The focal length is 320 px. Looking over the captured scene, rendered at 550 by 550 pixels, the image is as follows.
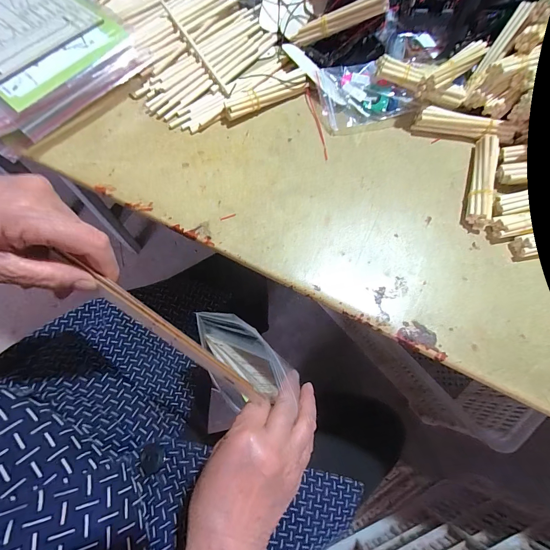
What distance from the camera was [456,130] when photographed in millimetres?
341

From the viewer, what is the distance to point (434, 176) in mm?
333

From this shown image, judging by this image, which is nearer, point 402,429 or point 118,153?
point 118,153

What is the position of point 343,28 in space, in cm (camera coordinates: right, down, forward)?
(7.9, -28.5, 36.9)

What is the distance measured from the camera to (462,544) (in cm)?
43.0

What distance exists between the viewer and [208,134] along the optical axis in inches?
13.68

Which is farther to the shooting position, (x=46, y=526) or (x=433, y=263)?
(x=433, y=263)

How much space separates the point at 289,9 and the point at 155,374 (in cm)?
47.8

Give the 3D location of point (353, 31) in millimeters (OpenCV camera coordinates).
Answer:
(91, -281, 368)

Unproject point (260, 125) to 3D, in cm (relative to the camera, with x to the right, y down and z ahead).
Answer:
(-1.6, -16.6, 35.3)

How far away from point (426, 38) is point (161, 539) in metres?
0.56

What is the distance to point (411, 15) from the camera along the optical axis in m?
0.33

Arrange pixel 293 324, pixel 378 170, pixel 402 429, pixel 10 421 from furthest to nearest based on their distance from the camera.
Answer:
pixel 293 324 > pixel 402 429 > pixel 378 170 > pixel 10 421

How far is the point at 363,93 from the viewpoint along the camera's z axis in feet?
1.15

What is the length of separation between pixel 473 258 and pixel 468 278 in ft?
0.07

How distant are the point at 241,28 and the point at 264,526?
1.682 feet

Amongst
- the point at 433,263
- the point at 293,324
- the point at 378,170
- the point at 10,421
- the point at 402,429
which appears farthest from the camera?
the point at 293,324

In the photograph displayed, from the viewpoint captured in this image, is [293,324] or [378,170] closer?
[378,170]

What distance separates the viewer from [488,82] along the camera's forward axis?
333 millimetres

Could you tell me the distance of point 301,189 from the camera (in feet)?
1.06

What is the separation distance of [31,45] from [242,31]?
0.23 metres

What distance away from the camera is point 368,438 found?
505 mm

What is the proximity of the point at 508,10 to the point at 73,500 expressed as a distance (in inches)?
21.45
